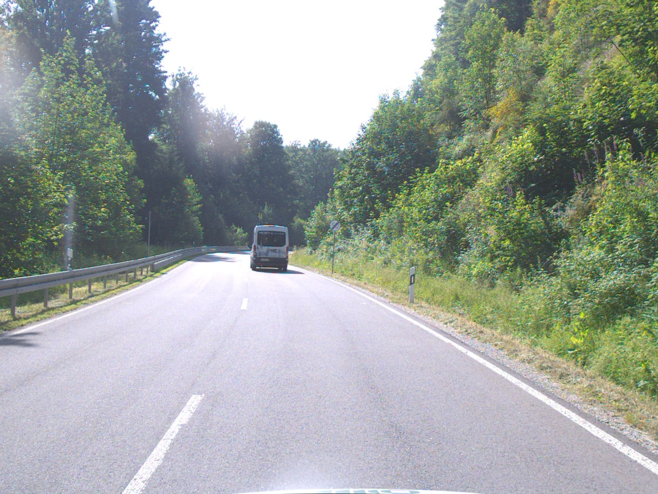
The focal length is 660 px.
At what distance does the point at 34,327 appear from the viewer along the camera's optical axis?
12.4 metres

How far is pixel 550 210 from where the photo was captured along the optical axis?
20955 mm

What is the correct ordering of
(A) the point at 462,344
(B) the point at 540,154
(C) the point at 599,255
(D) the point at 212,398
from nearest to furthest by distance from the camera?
(D) the point at 212,398, (A) the point at 462,344, (C) the point at 599,255, (B) the point at 540,154

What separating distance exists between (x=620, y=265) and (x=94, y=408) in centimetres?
1101

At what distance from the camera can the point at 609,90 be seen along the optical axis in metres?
21.1

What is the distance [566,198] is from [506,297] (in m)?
7.14

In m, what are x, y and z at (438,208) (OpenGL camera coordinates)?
(4.79, 1.59, -29.14)

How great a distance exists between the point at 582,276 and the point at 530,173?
32.9ft

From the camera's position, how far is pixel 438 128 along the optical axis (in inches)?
2188

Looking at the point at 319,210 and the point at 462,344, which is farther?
the point at 319,210

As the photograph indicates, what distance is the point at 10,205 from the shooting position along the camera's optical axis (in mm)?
21545

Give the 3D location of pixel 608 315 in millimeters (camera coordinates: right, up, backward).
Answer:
(5020, -1166, -11917)

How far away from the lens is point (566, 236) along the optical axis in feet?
61.2

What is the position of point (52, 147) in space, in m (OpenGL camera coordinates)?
(-14.84, 5.07, -35.76)

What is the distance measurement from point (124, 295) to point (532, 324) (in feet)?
38.4

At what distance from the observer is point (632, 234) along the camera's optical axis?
42.9 feet

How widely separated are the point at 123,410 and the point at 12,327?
678 centimetres

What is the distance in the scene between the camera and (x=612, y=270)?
42.8ft

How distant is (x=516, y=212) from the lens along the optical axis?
1936 centimetres

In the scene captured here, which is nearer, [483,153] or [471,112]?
[483,153]

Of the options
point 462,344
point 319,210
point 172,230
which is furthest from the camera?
point 172,230

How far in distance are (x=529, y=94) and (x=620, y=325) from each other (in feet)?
81.9

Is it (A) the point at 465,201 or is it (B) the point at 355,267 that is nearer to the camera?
(A) the point at 465,201
